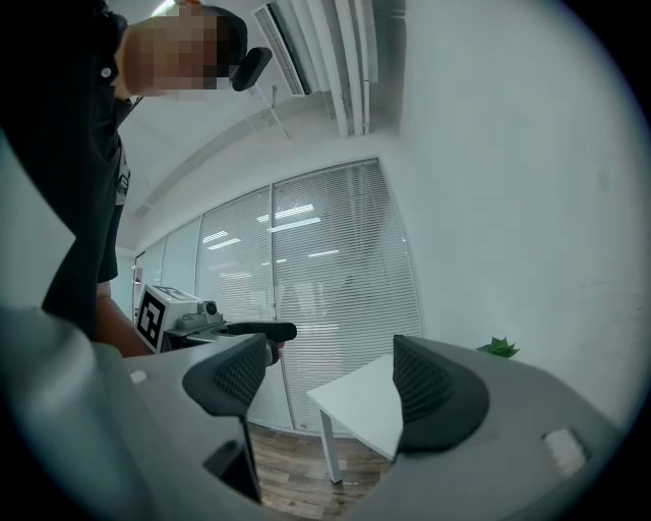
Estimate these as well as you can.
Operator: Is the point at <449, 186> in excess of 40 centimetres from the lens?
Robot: Yes
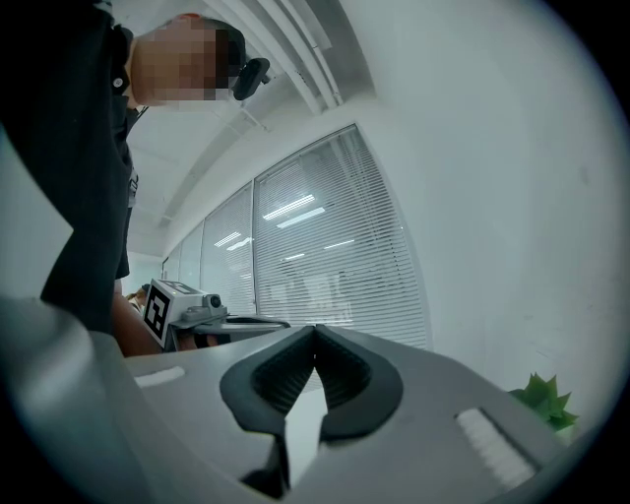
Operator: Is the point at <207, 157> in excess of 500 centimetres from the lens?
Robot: No
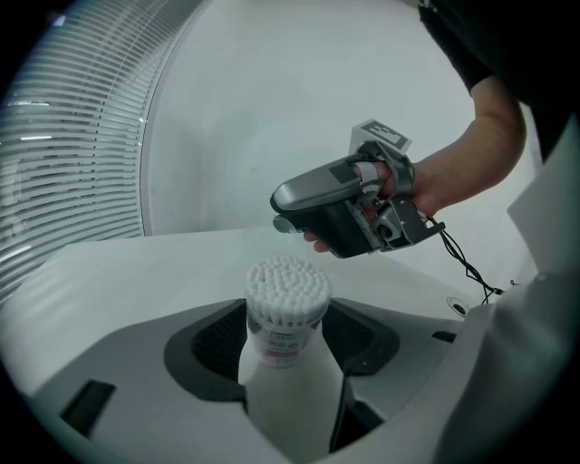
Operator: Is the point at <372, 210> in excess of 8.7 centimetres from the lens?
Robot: Yes
